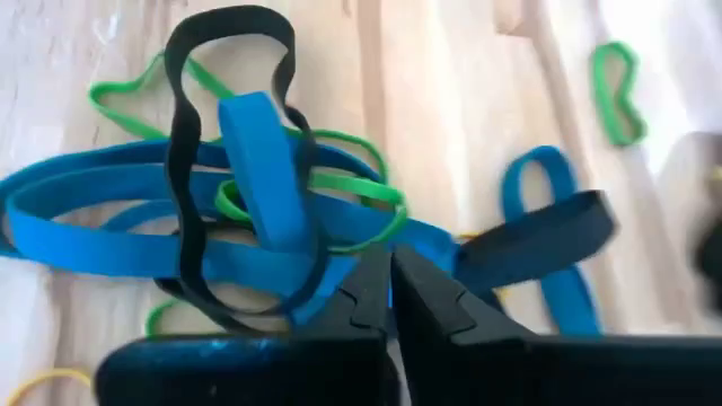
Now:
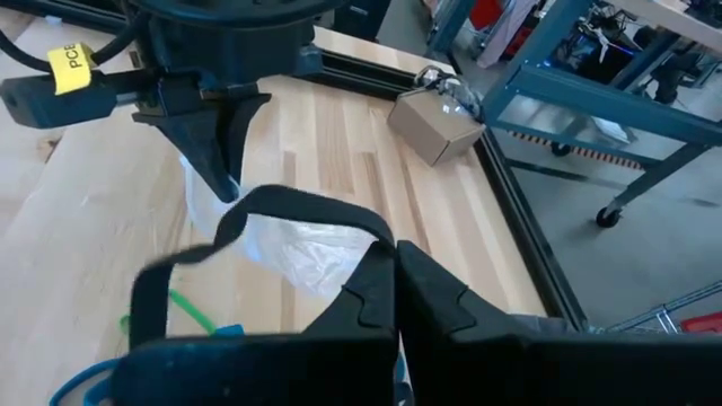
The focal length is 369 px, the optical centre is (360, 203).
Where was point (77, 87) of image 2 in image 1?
out of view
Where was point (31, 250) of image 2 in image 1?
out of view
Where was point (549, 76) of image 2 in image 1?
out of view
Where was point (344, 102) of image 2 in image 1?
out of view
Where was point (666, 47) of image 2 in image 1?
out of view
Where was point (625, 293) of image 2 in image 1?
out of view
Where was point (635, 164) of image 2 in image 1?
out of view
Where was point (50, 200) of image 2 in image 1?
out of view
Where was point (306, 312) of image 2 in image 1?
[405, 97]
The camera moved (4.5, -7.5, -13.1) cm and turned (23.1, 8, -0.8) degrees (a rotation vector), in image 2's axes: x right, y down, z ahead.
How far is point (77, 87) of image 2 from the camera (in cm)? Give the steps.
In image 1: out of view, so can't triangulate
Estimated depth ≈ 15.8 cm
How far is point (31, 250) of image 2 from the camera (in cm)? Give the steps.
In image 1: out of view, so can't triangulate
Estimated depth ≈ 28.7 cm
